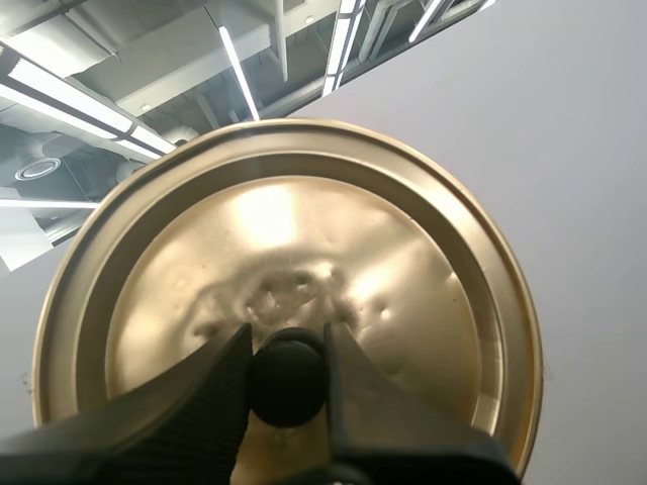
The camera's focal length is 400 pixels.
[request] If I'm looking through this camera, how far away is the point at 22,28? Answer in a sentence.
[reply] Seen from the camera, the point at 22,28 lies at a depth of 185.2 cm.
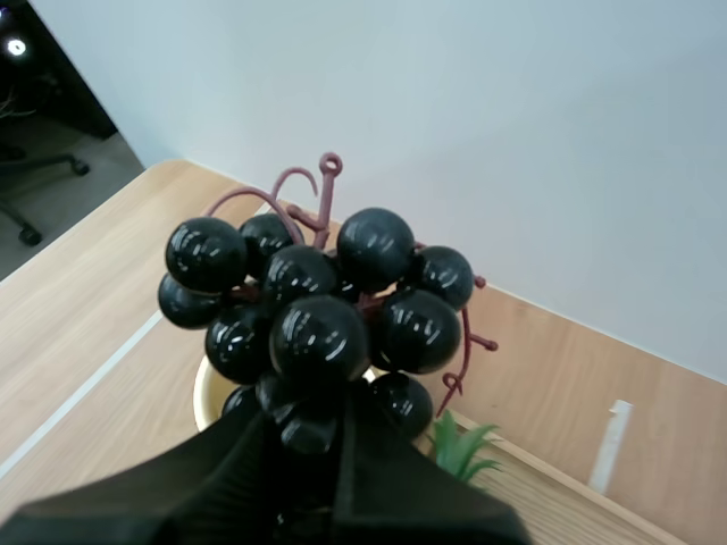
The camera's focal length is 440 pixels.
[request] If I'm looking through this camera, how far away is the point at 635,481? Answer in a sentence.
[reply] Seen from the camera, the point at 635,481 lies at a depth of 34.2 cm.
